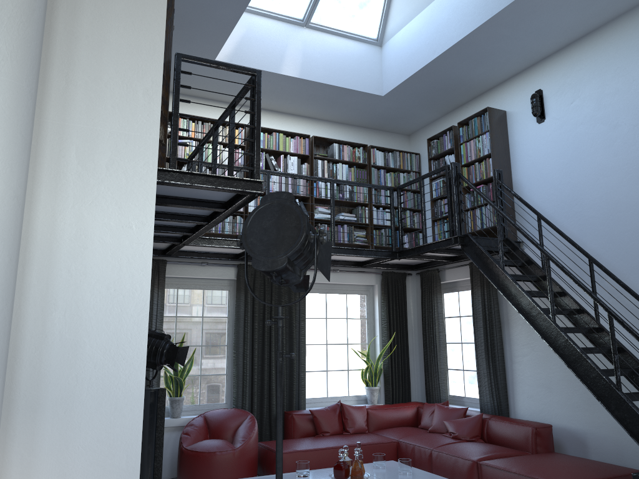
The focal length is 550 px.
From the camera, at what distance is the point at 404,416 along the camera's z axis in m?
7.02

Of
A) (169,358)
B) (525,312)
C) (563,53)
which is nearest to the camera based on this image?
(525,312)

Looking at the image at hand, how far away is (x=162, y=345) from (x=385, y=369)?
3.23m

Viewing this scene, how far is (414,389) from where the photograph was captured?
7.69m

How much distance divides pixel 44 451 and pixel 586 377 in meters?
4.11

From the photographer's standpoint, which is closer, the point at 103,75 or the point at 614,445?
the point at 103,75

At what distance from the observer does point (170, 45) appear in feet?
12.5

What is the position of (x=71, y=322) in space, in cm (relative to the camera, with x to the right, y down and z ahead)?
(-82, 34, 182)

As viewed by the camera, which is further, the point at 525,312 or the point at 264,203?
the point at 525,312

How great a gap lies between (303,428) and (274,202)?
4.69m

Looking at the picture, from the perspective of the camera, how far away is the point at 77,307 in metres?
1.83

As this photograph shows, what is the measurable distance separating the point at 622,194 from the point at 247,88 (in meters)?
3.65

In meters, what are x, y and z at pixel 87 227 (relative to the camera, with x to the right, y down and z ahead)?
(-0.80, 0.03, 1.90)

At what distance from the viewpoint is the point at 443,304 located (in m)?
7.65

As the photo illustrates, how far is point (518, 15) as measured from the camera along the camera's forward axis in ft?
17.8

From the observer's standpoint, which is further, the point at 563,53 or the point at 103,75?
the point at 563,53

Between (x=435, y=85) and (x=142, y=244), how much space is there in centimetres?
561

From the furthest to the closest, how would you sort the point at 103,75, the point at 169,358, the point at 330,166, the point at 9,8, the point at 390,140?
the point at 390,140, the point at 330,166, the point at 169,358, the point at 103,75, the point at 9,8

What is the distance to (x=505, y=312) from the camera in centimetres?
644

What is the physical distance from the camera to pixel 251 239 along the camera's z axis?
2.43 metres

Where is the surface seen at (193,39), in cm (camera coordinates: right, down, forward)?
(-132, -186, 578)

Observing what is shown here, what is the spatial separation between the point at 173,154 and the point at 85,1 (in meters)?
1.58

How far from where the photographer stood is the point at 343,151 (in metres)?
7.66
